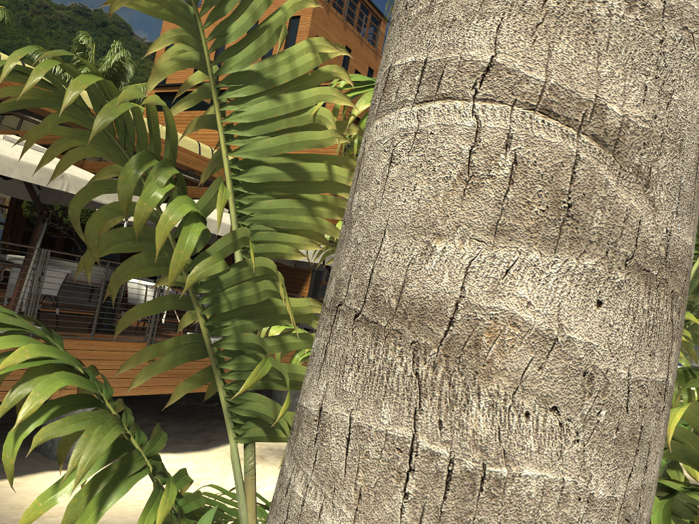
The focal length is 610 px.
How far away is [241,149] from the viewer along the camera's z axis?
6.75 ft

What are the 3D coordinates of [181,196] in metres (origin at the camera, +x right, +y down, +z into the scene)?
(-0.47, -0.15, 1.68)

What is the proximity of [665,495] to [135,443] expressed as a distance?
166cm

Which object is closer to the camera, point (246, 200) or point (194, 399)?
point (246, 200)

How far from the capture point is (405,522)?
0.53m

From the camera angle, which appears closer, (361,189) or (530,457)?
(530,457)

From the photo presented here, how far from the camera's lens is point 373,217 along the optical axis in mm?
631

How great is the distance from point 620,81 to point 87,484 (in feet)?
5.92

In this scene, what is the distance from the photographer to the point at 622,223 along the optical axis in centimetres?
55

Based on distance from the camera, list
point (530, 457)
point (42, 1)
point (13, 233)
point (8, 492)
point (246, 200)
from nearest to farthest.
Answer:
point (530, 457)
point (246, 200)
point (8, 492)
point (13, 233)
point (42, 1)

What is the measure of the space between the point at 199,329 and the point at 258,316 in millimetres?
10150

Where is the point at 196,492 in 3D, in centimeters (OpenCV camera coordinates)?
(-60, 95, 236)

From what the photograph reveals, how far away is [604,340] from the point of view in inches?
21.1

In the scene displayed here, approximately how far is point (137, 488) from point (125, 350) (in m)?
1.73

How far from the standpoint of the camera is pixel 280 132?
6.88 feet

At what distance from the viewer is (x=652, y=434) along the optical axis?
571 millimetres

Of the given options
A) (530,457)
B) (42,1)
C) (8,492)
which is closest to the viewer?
(530,457)

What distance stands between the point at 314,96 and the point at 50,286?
7.09 m

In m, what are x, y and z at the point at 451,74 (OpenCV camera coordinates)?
(0.10, -0.18, 0.61)

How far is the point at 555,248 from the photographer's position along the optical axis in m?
0.54

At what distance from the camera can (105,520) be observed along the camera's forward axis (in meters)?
6.37

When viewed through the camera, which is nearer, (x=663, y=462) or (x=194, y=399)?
(x=663, y=462)

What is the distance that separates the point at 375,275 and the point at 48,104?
1586 millimetres
